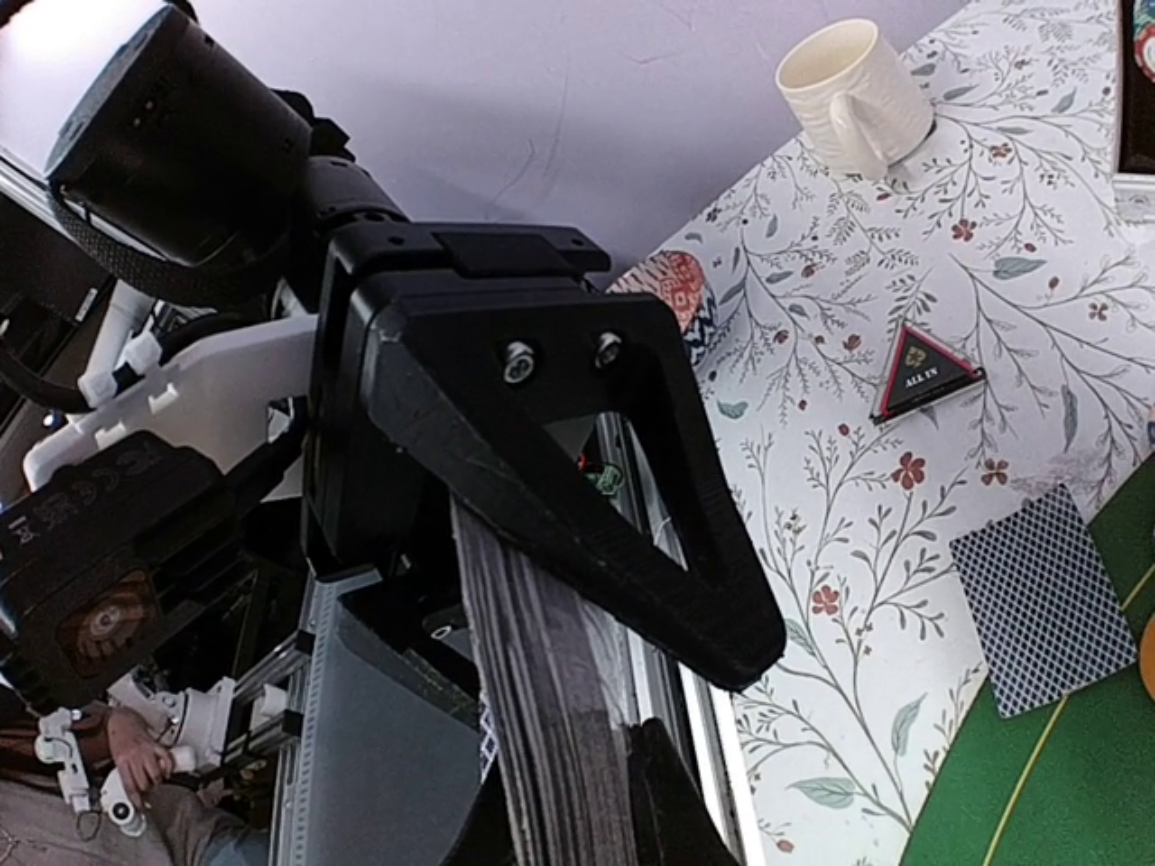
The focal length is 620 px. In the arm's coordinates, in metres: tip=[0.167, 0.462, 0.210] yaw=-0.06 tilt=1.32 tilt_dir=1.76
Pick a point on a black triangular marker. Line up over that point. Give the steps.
Black triangular marker: pixel (928, 370)
Spot straight below the gripper: (922, 793)
Offset right in the image ≈ 0.076 m
Offset up in the image ≈ 0.193 m
Image right, in the arm's axes = (cos(yaw), sin(yaw)) = (cos(-0.06), sin(-0.06)) = (0.998, -0.060)
Image up, in the arm's axes = (-sin(yaw), cos(yaw)) = (0.060, 0.998)
Move = offset right × image right + offset up × image up = 0.076 × (0.998, -0.060) + 0.193 × (0.060, 0.998) = (0.087, 0.188) m
Target = tip + move = (0.167, 0.462) + (0.087, 0.188) = (0.254, 0.650) m
Length of the move = √(0.087² + 0.188²) = 0.207 m
Lined up already (within 0.02 m)? 0.207 ≥ 0.02, so no
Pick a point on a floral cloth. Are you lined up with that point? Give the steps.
Floral cloth: pixel (993, 242)
Spot straight below the gripper: (922, 793)
Offset right in the image ≈ 0.154 m
Offset up in the image ≈ 0.252 m
Image right, in the arm's axes = (cos(yaw), sin(yaw)) = (cos(-0.06), sin(-0.06)) = (0.998, -0.060)
Image up, in the arm's axes = (-sin(yaw), cos(yaw)) = (0.060, 0.998)
Move = offset right × image right + offset up × image up = 0.154 × (0.998, -0.060) + 0.252 × (0.060, 0.998) = (0.169, 0.242) m
Target = tip + move = (0.167, 0.462) + (0.169, 0.242) = (0.336, 0.704) m
Length of the move = √(0.169² + 0.242²) = 0.295 m
Lined up (within 0.02 m)? 0.295 ≥ 0.02, so no
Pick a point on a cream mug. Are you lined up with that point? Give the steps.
Cream mug: pixel (852, 94)
Spot straight below the gripper: (922, 793)
Offset right in the image ≈ 0.144 m (measured in the arm's xy plane; from this camera angle, the point appears left of the landing spot)
Offset up in the image ≈ 0.369 m
Image right, in the arm's axes = (cos(yaw), sin(yaw)) = (cos(-0.06), sin(-0.06)) = (0.998, -0.060)
Image up, in the arm's axes = (-sin(yaw), cos(yaw)) = (0.060, 0.998)
Move = offset right × image right + offset up × image up = 0.144 × (0.998, -0.060) + 0.369 × (0.060, 0.998) = (0.166, 0.360) m
Target = tip + move = (0.167, 0.462) + (0.166, 0.360) = (0.333, 0.822) m
Length of the move = √(0.166² + 0.360²) = 0.396 m
Lined up (within 0.02 m)? 0.396 ≥ 0.02, so no
